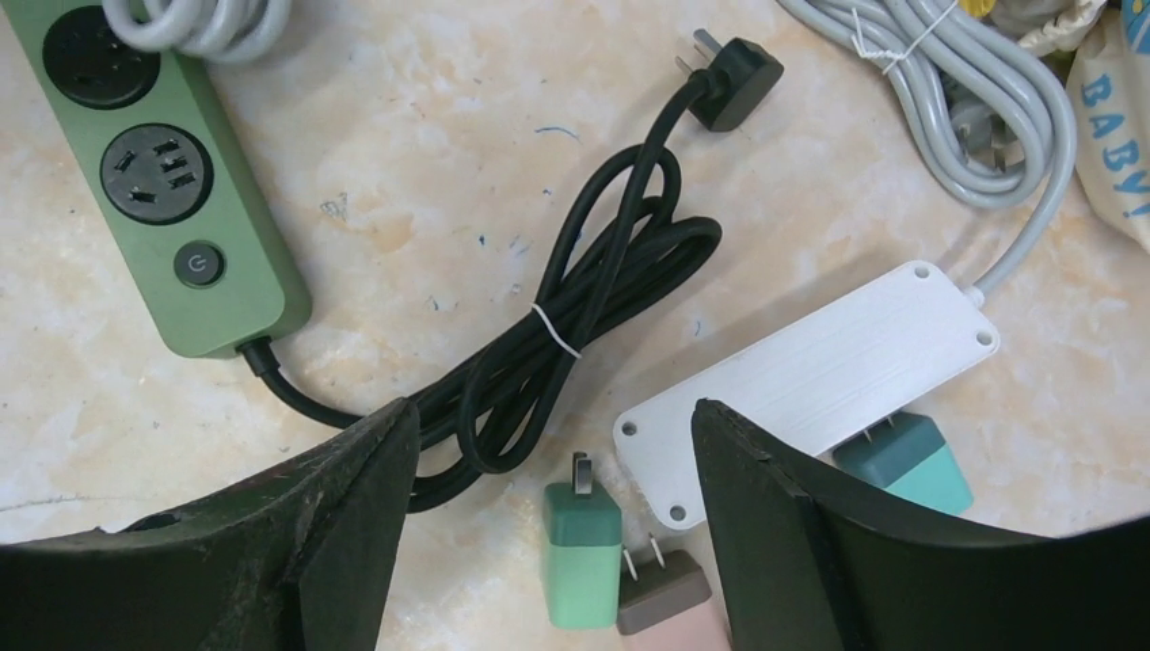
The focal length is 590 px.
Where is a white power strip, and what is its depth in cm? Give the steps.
Position in the image: (864, 356)
Opposite edges: (774, 334), (837, 445)
Size in pixels = sqrt((837 - 774)^2 + (445 - 334)^2) = 128 px
Physical size ≈ 4.9 cm
Depth = focal length * physical size / size in pixels = 590 * 4.9 / 128 = 22.6 cm
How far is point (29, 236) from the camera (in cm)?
22.6
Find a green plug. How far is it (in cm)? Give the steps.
Position in the image: (581, 509)
Opposite edges: (549, 540), (622, 542)
Size in pixels = sqrt((622 - 549)^2 + (542 - 540)^2) = 73 px
Physical size ≈ 2.7 cm
Depth = focal length * physical size / size in pixels = 590 * 2.7 / 73 = 21.8 cm
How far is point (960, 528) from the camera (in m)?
0.070
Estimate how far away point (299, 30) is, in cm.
24.3
